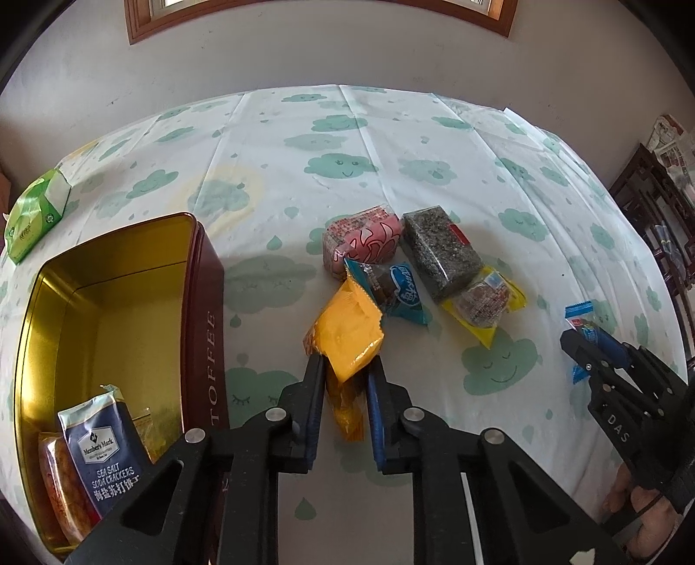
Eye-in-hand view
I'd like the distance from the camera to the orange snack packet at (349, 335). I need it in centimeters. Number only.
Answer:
11.0
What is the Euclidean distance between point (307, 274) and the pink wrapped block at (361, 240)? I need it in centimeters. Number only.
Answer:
4.5
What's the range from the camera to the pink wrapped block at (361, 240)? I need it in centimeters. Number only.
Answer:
15.1
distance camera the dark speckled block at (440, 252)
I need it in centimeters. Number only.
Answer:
15.7
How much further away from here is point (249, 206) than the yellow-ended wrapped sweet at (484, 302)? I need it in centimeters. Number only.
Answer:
5.0
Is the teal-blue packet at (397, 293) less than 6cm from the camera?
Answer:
No
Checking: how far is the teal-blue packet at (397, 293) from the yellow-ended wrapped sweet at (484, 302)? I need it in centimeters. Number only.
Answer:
5.9
